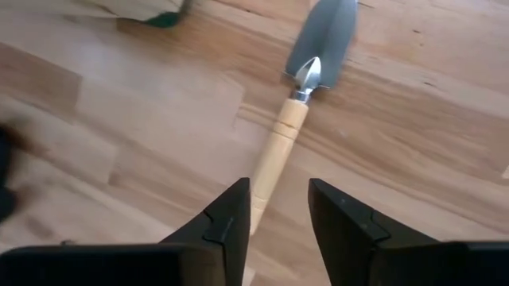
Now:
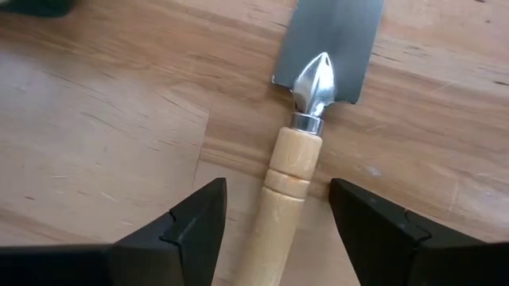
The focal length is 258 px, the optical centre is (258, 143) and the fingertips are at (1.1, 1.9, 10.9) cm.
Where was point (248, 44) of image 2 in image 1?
[272, 49]
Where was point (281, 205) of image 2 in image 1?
[280, 141]
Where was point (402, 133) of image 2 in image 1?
[363, 111]
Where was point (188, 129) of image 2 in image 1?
[232, 96]
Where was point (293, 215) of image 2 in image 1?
[286, 150]
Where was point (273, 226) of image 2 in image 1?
[273, 154]
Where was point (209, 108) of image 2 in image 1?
[245, 85]
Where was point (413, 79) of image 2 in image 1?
[370, 77]
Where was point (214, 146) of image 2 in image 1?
[245, 108]
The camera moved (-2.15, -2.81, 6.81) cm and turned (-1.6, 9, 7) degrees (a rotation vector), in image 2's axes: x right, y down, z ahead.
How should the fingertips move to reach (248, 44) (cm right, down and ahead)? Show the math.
Match in image 1: (272, 49)
Lens distortion: small
With the camera's turn undone = (272, 49) rotated by (1.6, -9, -7) degrees = (219, 42)
Disparity in x = 219 - 248 = -29 px
Pixels from centre = 219 - 258 = -39 px
Depth = (focal length · move right - pixels from centre · move ahead) / disparity = (258 · (-2.15) - (-39) · 6.81) / (-29) = (-554.7 - (-265.59)) / (-29) = -289.11 / (-29) = 10.0 cm
Right of the camera = (x - centre x) · depth / focal length = (248 - 258) · 10.0 / 258 = -0.4 cm
Down from the camera = (y - centre y) · depth / focal length = (44 - 143) · 10.0 / 258 = -3.8 cm
Offset = (right, down, depth) - fingertips = (-0.4, -3.8, 10.0) - (1.1, 1.9, 10.9) = (-1.5, -5.7, -0.9) cm
Would the fingertips close on that exact spot? no
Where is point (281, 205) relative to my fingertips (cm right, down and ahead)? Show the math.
Match in image 1: (280, 141)
Lens distortion: small
With the camera's turn undone = (280, 141) rotated by (1.6, -9, -7) degrees = (239, 134)
Disparity in y = 134 - 205 = -71 px
Pixels from centre = 134 - 143 = -9 px
Depth = (focal length · move down - pixels from centre · move ahead) / disparity = (258 · (-2.81) - (-9) · 6.81) / (-71) = (-724.98 - (-61.29)) / (-71) = -663.69 / (-71) = 9.3 cm
Right of the camera = (x - centre x) · depth / focal length = (281 - 258) · 9.3 / 258 = 0.8 cm
Down from the camera = (y - centre y) · depth / focal length = (205 - 143) · 9.3 / 258 = 2.2 cm
Offset = (right, down, depth) - fingertips = (0.8, 2.2, 9.3) - (1.1, 1.9, 10.9) = (-0.3, 0.3, -1.6) cm
Would the fingertips close on that exact spot? yes
